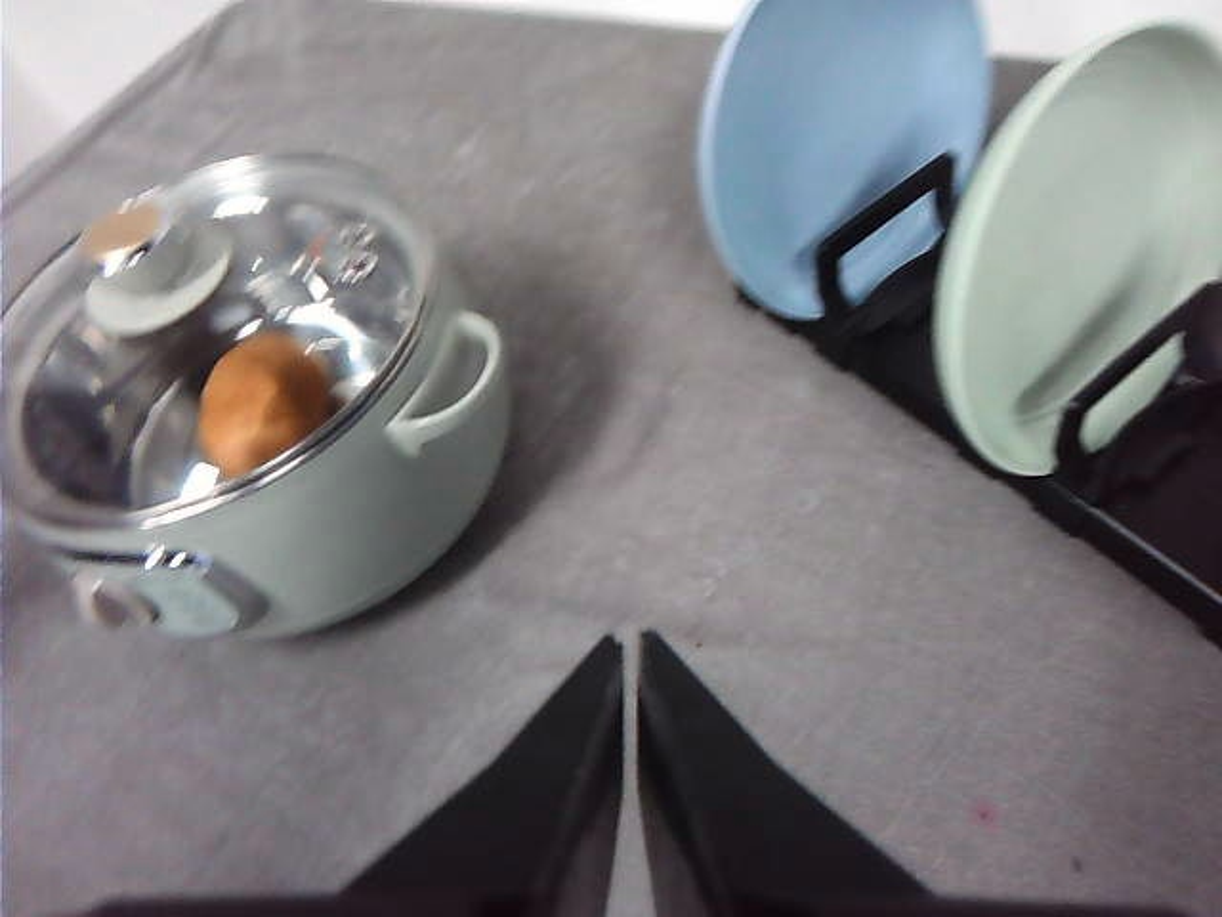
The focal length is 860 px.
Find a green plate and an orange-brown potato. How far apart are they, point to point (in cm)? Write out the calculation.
Green plate: pixel (1089, 220), depth ≈ 40.2 cm
Orange-brown potato: pixel (264, 396), depth ≈ 44.0 cm
Gap across the image ≈ 40.6 cm
Depth gap = 44.0 - 40.2 = 3.8 cm
Total distance = √(gap across the image² + depth gap²) = √(40.6² + 3.8²) = 40.8 cm
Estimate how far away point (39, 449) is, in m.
0.429
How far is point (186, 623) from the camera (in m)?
0.408
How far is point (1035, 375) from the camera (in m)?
0.427
